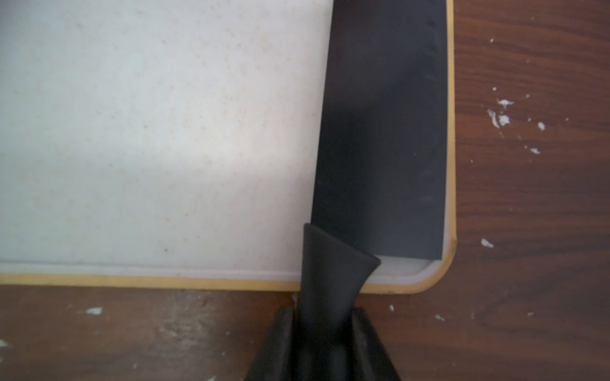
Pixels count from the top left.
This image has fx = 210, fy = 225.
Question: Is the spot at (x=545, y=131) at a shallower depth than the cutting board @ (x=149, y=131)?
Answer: nope

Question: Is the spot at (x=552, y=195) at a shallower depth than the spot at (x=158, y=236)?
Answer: nope

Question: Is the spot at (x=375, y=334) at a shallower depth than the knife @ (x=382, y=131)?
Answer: yep

